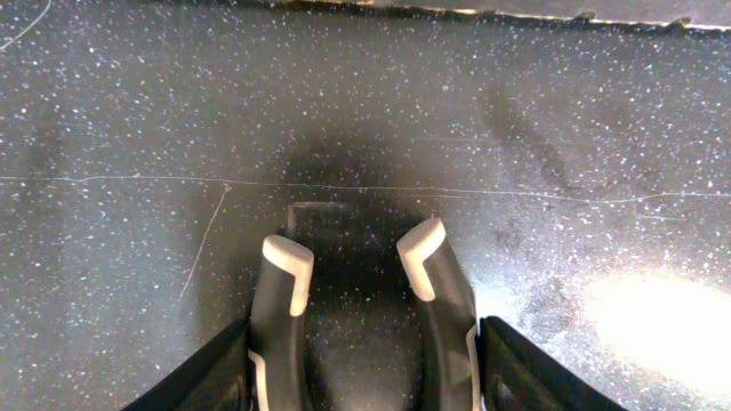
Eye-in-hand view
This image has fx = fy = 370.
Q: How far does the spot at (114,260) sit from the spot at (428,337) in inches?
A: 3.2
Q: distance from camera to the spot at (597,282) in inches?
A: 4.1
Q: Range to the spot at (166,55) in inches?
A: 3.5
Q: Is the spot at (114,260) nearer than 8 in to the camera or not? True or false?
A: True.
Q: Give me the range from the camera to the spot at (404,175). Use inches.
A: 3.8
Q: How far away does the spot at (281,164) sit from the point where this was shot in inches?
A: 3.7
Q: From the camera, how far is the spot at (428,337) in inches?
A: 3.5
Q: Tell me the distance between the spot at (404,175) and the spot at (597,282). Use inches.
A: 2.5
